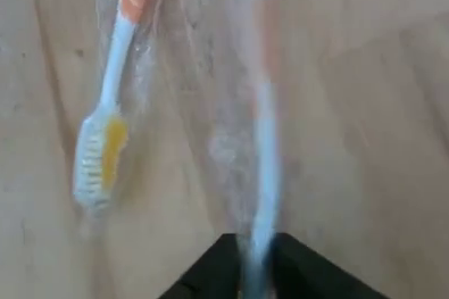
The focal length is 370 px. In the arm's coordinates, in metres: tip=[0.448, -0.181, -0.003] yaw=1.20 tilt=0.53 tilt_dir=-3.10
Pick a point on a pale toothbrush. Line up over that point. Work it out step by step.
Pale toothbrush: pixel (256, 272)
Spot straight below the gripper: (253, 246)
Gap right in the picture ≈ 0.002 m
Gap up in the picture ≈ -0.007 m
Picture right, in the arm's axes = (cos(yaw), sin(yaw)) = (cos(1.20), sin(1.20)) = (0.362, 0.932)
Picture up, in the arm's axes = (-sin(yaw), cos(yaw)) = (-0.932, 0.362)
Move = gap right × picture right + gap up × picture up = 0.002 × (0.362, 0.932) + (-0.007) × (-0.932, 0.362) = (0.007, -0.001) m
New position = tip + move = (0.448, -0.181) + (0.007, -0.001) = (0.455, -0.182) m
Distance to move = √(0.007² + (-0.001)²) = 0.007 m
Lined up already (within 0.02 m)? 0.007 < 0.02, so yes
